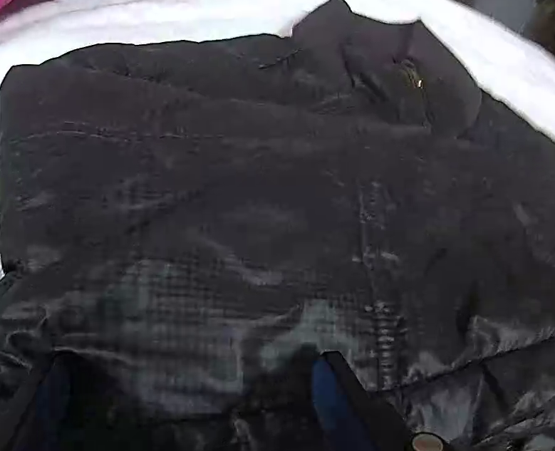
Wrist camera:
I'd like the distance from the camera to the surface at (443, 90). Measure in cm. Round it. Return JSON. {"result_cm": 31}
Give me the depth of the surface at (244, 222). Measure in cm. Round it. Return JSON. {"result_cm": 15}
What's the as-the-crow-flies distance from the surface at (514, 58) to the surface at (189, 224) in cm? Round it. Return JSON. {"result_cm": 61}
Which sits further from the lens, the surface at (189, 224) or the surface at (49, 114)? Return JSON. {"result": "surface at (49, 114)"}
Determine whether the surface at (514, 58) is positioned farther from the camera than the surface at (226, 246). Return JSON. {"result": true}
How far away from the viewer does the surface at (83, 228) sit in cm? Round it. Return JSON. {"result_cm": 14}
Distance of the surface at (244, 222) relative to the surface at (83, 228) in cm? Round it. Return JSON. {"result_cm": 6}
